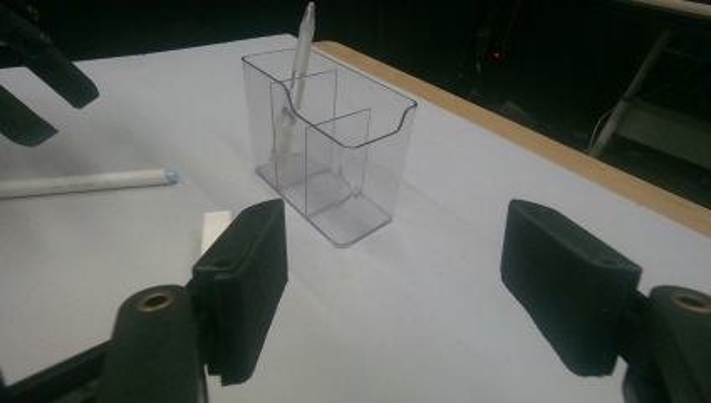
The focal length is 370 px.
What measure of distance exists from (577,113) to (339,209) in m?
1.91

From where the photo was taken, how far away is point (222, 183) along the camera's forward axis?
12.39 inches

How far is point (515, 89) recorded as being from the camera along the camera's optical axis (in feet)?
6.59

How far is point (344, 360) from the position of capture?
0.20m

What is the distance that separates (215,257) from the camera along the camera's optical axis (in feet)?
0.23

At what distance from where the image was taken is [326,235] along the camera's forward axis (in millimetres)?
277

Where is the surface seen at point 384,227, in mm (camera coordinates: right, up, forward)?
(24, -21, 293)

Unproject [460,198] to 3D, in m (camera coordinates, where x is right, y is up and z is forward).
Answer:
(0.096, 0.002, 0.333)

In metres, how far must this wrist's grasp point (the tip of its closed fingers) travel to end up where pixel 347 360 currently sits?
0.12

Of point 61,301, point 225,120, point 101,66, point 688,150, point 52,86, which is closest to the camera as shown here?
point 61,301

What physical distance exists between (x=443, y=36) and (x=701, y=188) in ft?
4.21

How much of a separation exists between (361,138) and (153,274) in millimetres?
171

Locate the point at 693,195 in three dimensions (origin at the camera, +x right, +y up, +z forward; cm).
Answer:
(145.0, 2.4, 155.4)

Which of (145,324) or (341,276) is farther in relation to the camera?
(341,276)

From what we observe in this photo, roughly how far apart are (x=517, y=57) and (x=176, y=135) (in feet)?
6.66

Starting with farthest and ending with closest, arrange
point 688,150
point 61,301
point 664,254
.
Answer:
1. point 688,150
2. point 664,254
3. point 61,301

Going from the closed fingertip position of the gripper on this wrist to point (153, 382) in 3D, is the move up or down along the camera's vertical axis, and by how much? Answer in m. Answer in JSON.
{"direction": "down", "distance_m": 0.017}

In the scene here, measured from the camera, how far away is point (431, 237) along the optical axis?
28.9cm

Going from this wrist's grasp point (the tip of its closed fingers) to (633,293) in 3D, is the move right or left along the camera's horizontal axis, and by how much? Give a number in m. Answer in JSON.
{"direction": "right", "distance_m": 0.042}

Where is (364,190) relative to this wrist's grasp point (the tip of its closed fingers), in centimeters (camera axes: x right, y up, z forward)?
(-0.3, 1.4, 13.3)

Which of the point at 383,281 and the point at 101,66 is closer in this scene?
the point at 383,281

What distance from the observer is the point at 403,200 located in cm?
32.3

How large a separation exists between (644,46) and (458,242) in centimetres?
173.5

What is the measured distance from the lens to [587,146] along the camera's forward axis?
1759 millimetres

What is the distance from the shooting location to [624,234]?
1.037ft

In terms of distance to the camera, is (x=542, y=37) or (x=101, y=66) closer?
(x=101, y=66)

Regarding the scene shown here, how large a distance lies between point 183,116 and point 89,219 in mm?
170
